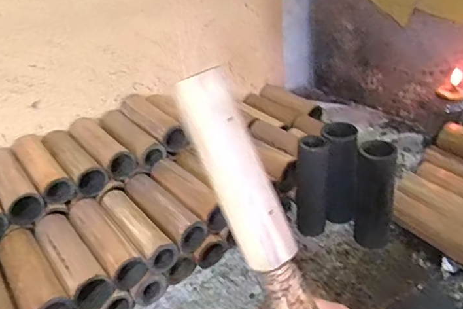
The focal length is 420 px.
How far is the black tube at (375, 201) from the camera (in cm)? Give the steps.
Edge pixels: (378, 140), (371, 249)
Real size ≈ 17.1 cm
Apparent size = √((378 - 371)² + (249 - 140)²) = 109 px
Distance from the camera = focal length · real size / apparent size = 420 · 17.1 / 109 = 65.9 cm
